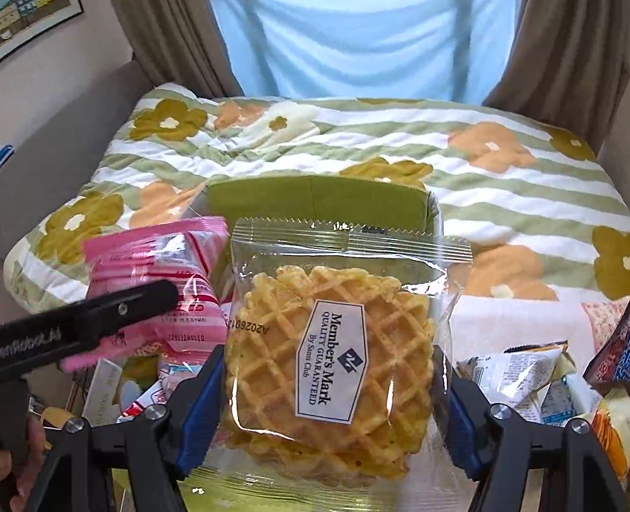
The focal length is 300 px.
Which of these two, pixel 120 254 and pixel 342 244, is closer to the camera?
pixel 342 244

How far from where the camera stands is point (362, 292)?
0.10 meters

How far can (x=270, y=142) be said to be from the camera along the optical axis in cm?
92.1

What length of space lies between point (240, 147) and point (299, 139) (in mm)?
198

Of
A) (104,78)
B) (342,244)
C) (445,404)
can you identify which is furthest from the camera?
(104,78)

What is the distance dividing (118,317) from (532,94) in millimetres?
1406

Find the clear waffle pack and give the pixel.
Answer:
(330, 355)

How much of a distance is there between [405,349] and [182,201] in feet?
2.79

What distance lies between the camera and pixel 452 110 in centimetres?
88.0

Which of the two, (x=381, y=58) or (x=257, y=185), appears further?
(x=381, y=58)

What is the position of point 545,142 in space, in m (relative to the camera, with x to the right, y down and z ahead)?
(0.780, -0.402, 0.757)

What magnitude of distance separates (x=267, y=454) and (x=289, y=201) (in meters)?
0.26

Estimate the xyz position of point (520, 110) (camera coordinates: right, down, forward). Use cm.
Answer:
(84.6, -62.1, 93.5)

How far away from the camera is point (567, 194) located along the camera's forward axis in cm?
61.1

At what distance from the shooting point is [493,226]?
1.903 feet

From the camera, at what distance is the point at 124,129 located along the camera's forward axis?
2.997 feet

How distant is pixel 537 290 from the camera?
48.5cm

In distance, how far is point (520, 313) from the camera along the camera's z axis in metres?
0.30
